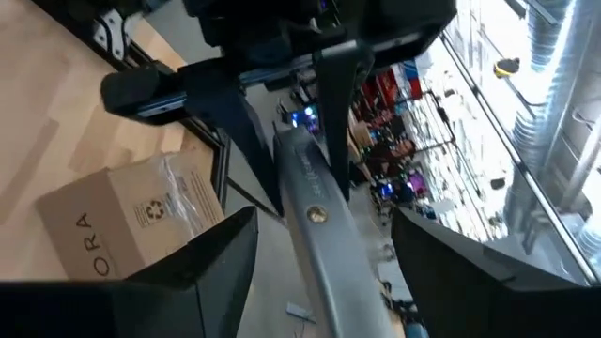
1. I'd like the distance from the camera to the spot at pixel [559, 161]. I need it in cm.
340.1 centimetres or so.
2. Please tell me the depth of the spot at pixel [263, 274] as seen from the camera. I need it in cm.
About 249.4 centimetres.
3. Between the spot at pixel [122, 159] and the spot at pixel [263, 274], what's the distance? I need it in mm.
2194 millimetres
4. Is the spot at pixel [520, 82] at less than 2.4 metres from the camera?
no
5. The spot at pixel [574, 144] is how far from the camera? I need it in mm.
Its depth is about 3238 millimetres.
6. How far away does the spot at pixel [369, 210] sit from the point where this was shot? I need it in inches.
238.0 inches, roughly.
